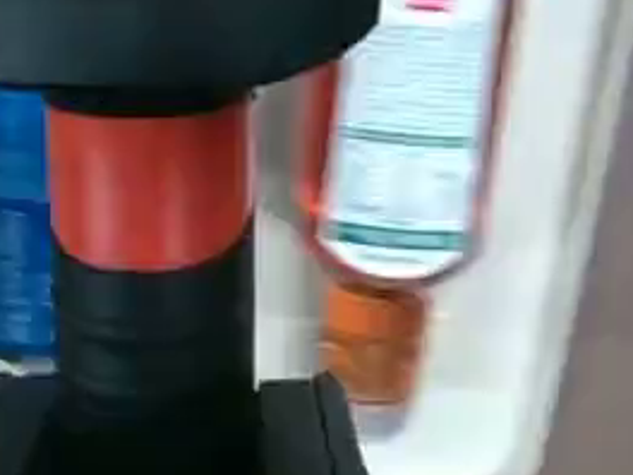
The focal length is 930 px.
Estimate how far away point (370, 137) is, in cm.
27.5
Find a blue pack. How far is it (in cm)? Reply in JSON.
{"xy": [8, 157], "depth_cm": 29.2}
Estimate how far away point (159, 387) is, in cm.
11.2
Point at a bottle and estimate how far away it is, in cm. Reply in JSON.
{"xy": [401, 118], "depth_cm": 27.2}
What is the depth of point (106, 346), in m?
0.11
